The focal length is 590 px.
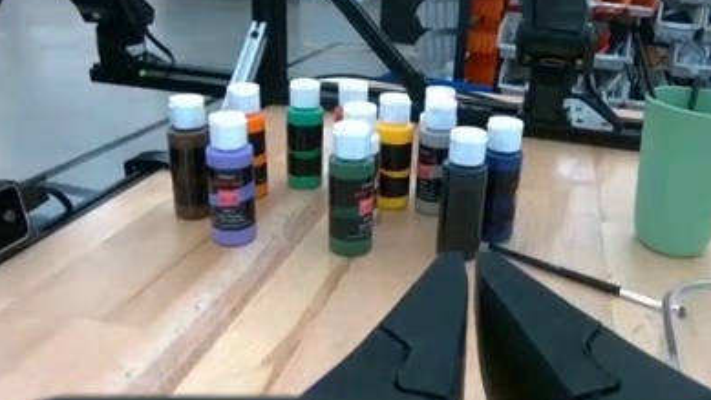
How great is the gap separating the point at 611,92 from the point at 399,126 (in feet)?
6.119

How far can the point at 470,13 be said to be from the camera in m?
2.550

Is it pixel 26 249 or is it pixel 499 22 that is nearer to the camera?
pixel 26 249

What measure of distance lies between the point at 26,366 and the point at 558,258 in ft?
1.175

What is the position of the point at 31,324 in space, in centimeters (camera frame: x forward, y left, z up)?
(37.7, 19.4, -7.5)

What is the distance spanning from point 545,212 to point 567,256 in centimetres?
7.6

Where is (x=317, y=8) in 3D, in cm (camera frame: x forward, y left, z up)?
(469.1, 29.7, 152.9)

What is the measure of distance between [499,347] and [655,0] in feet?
7.512

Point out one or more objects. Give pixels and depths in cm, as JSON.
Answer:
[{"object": "green cup", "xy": [695, 172], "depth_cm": 41.7}]

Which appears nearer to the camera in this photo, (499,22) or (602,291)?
(602,291)

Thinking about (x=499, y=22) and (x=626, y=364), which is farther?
(x=499, y=22)

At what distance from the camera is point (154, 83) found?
0.860m

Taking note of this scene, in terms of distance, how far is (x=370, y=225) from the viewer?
451 mm

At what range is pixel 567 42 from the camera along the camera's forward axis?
0.641 meters

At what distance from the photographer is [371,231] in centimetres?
45.4

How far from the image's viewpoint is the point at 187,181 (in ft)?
1.589

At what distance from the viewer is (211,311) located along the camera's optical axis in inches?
15.38

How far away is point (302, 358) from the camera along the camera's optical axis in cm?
34.9
